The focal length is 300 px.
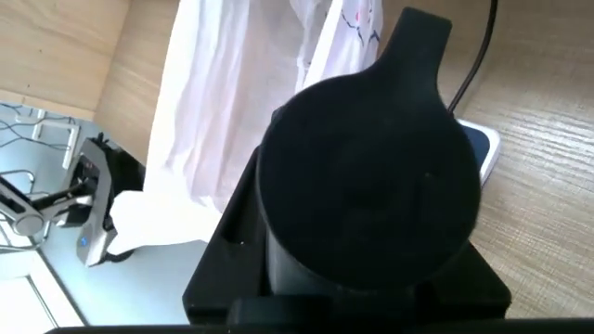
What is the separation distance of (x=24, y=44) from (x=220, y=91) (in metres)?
0.389

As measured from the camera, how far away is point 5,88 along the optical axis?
498mm

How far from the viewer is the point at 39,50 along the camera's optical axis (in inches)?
20.05

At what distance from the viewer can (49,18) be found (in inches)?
19.79

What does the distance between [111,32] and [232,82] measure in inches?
14.55

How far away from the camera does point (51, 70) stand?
532 millimetres

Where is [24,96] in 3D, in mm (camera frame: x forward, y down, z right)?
(519, -121, -473)

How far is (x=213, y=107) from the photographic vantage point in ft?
1.225

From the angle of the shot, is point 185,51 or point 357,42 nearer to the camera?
point 357,42

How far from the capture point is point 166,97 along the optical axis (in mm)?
352

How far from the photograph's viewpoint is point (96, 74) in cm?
58.1

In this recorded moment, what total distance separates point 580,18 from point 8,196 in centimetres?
188.2

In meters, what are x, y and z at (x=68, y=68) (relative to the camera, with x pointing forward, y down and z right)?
(0.548, -0.179, -0.419)

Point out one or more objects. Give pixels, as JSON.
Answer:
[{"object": "scanner", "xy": [481, 140]}]

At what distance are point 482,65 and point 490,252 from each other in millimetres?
148

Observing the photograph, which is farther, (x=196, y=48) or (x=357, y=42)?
(x=196, y=48)

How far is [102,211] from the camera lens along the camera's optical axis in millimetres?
1408
